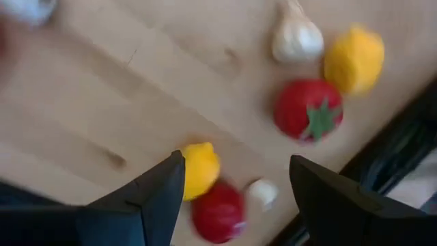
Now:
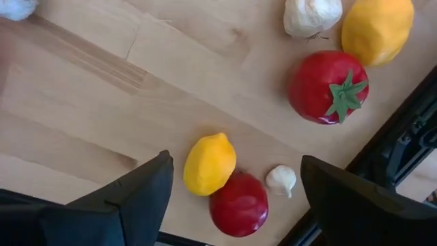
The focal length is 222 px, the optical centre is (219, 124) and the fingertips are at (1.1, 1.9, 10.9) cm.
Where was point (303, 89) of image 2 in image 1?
[286, 109]
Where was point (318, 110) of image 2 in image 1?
[297, 129]
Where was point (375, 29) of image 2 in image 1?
[351, 62]
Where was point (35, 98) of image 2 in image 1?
[40, 93]
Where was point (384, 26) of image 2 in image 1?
[357, 60]
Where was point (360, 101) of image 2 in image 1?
[335, 124]
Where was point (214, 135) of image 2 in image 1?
[201, 144]
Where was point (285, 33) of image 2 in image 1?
[274, 59]
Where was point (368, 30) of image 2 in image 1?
[346, 62]
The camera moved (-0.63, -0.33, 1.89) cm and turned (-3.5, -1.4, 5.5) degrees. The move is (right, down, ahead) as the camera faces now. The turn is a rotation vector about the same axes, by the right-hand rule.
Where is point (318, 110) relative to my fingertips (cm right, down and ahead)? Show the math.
In image 1: (297, 129)
Lens distortion: small
Without the rotation = (297, 129) rotated by (3.5, 1.4, -5.5) degrees = (303, 108)
Disparity in x = 303 - 318 = -15 px
Pixels from centre = 303 - 219 = 84 px
Depth = (focal length × move right - pixels from centre × move ahead) / disparity = (222 × (-0.63) - 84 × 1.89) / (-15) = (-139.86 - 158.76) / (-15) = -298.62 / (-15) = 19.9 cm
Right of the camera = (x - centre x) × depth / focal length = (318 - 219) × 19.9 / 222 = 8.9 cm
Down from the camera = (y - centre y) × depth / focal length = (110 - 124) × 19.9 / 222 = -1.3 cm
Offset = (right, down, depth) - fingertips = (8.9, -1.3, 19.9) - (1.1, 1.9, 10.9) = (7.8, -3.2, 9.0) cm
Would the fingertips close on that exact spot? no
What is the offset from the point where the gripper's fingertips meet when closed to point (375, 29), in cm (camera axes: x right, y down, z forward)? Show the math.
In image 1: (351, 62)
Lens distortion: small
Without the rotation = (351, 62) rotated by (3.5, 1.4, -5.5) degrees = (354, 33)
Disparity in x = 354 - 375 = -21 px
Pixels from centre = 354 - 219 = 135 px
Depth = (focal length × move right - pixels from centre × move ahead) / disparity = (222 × (-0.63) - 135 × 1.89) / (-21) = (-139.86 - 255.15) / (-21) = -395.01 / (-21) = 18.8 cm
Right of the camera ≈ 13.4 cm
Down from the camera ≈ -8.2 cm
Offset = (right, down, depth) - fingertips = (13.4, -8.2, 18.8) - (1.1, 1.9, 10.9) = (12.3, -10.1, 7.9) cm
Would the fingertips close on that exact spot? no
